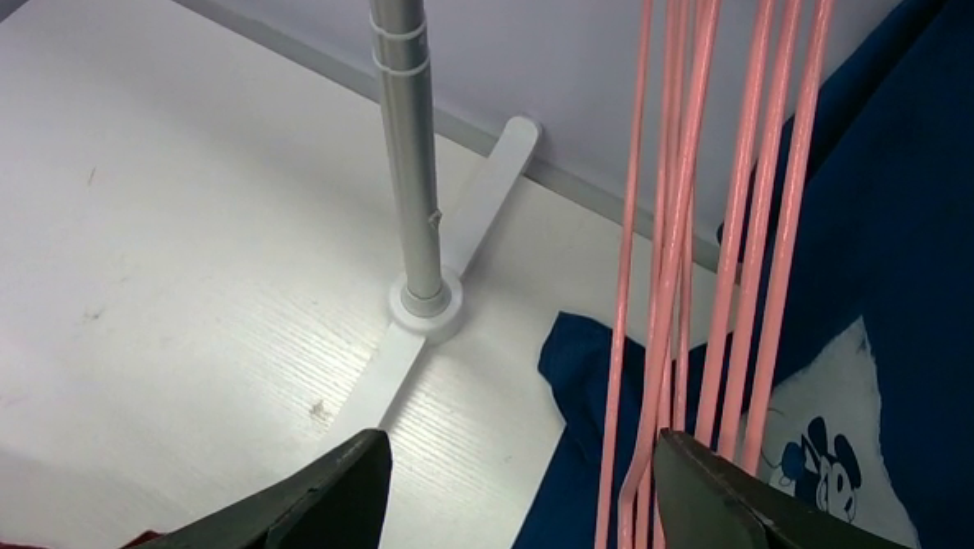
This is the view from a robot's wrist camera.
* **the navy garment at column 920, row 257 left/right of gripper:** right
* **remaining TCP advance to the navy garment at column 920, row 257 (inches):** 5.5
